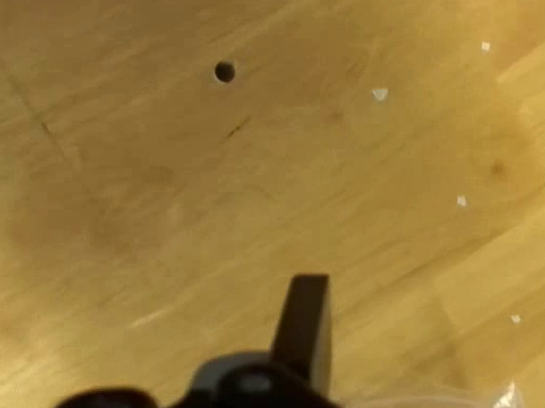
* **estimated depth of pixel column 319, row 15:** 387 millimeters
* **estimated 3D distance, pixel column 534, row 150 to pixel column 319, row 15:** 139 millimeters
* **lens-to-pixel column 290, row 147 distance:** 392 millimeters
